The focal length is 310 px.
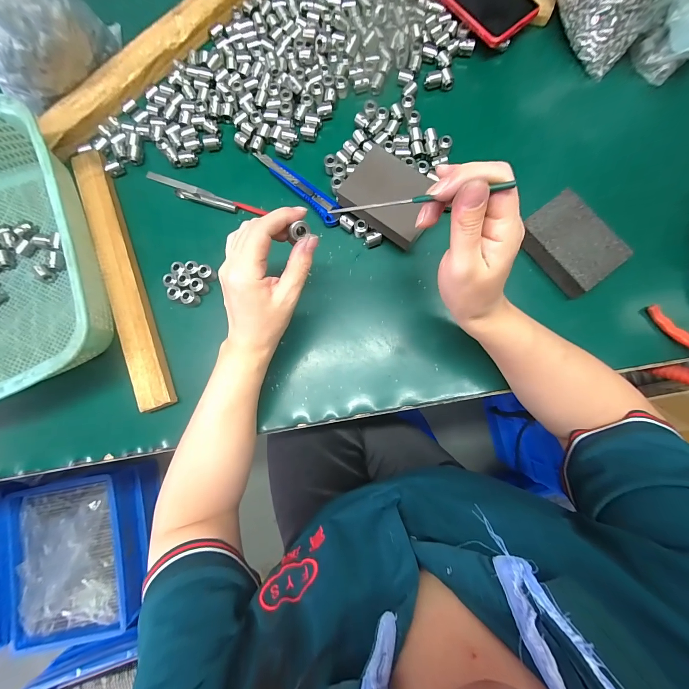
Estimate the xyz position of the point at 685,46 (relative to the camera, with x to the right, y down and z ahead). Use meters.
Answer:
(0.392, -0.342, 0.356)

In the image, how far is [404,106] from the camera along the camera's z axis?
379 millimetres

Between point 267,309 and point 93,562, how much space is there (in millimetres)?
1031

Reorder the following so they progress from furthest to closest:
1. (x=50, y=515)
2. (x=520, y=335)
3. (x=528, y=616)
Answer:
(x=50, y=515) → (x=520, y=335) → (x=528, y=616)

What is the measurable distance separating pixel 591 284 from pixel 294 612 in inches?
15.59

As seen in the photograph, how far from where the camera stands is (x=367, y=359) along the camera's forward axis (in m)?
0.350

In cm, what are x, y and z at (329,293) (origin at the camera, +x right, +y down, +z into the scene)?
(-1.7, -5.9, 36.3)

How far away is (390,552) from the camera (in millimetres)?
231

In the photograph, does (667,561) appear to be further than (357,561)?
No

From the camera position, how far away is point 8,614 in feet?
2.634

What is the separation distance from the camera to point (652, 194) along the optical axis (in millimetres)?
388

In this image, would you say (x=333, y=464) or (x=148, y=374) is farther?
(x=333, y=464)

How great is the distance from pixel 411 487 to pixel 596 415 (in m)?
0.175

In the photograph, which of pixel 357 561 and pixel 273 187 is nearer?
pixel 357 561

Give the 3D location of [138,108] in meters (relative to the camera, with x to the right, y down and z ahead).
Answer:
(-0.257, -0.294, 0.392)

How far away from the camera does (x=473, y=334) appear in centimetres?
27.0

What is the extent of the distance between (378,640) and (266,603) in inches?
4.41

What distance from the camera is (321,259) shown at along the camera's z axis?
0.369m

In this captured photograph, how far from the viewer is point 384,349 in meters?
0.350

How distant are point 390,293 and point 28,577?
120.1 cm

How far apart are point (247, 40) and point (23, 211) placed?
34.9cm

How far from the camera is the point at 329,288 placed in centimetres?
36.4

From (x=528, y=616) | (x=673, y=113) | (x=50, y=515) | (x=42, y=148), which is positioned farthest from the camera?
(x=50, y=515)
